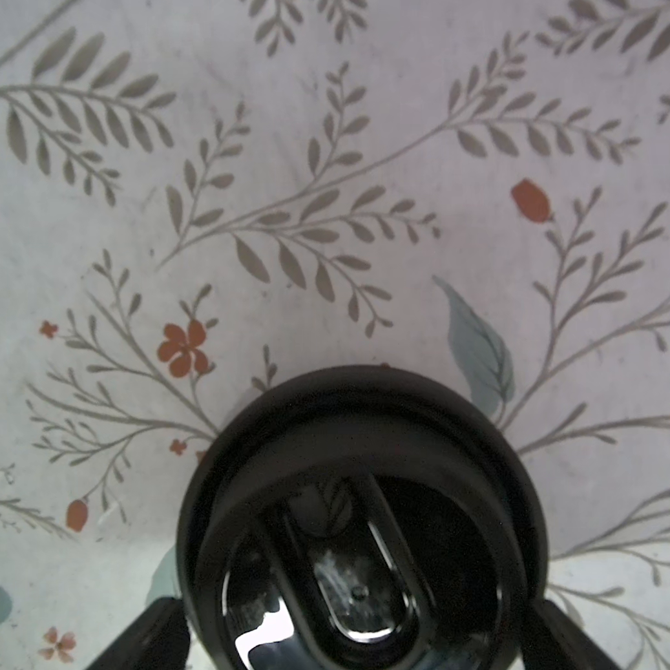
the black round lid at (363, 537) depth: 3.7 inches
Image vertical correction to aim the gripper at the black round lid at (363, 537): up
